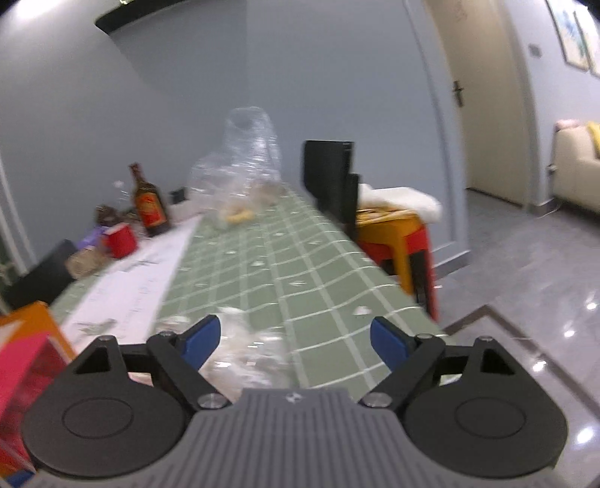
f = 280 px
The camera depth at pixel [335, 327] is 0.268 m.
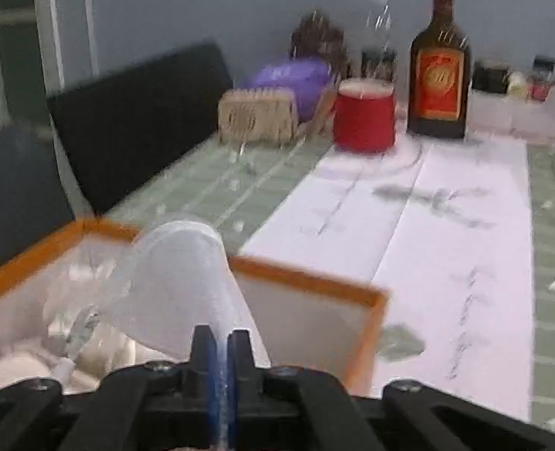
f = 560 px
The camera depth at pixel [6, 202] is 0.535 m.
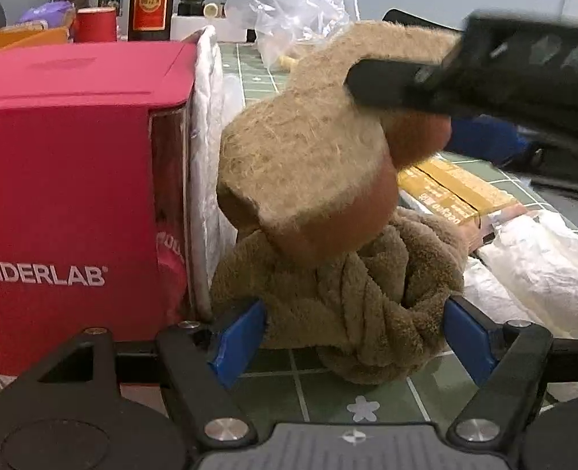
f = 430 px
The camera depth at pixel [304, 193] is 0.133 m.
